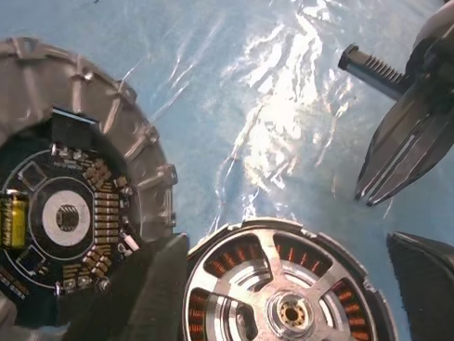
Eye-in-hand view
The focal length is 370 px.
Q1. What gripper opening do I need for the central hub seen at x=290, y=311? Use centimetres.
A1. 1.7 cm

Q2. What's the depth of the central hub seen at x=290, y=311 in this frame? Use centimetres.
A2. 14.1 cm

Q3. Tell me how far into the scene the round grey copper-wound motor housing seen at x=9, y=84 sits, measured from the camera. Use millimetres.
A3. 87 mm

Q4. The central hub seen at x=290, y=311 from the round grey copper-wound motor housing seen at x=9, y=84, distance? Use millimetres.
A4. 115 mm

